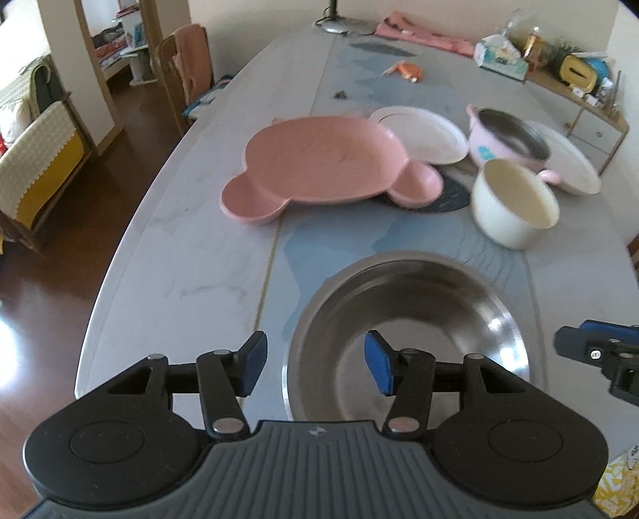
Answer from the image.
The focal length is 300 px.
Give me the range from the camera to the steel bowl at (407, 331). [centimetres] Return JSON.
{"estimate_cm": 25.8}
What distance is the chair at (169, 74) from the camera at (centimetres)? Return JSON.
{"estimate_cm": 76.3}
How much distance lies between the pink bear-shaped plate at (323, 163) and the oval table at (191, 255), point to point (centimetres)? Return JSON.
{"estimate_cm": 19.9}
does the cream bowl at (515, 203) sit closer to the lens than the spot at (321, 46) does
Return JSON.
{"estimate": true}
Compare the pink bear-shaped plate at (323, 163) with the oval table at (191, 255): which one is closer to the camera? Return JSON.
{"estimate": "oval table"}
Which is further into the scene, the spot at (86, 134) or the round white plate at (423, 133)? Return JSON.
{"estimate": "spot at (86, 134)"}
